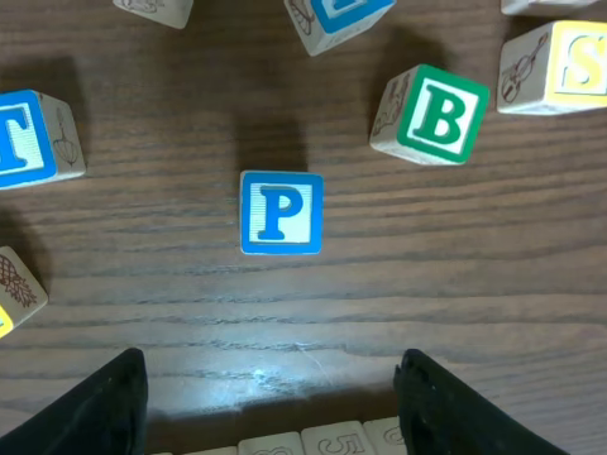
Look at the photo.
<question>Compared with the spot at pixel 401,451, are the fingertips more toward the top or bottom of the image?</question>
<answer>top</answer>
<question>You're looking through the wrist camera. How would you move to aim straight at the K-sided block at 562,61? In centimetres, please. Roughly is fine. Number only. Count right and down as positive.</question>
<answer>(+11, -6)</answer>
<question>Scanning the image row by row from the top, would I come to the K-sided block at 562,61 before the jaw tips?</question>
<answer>yes</answer>
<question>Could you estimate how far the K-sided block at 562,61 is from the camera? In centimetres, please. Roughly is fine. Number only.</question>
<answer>15</answer>
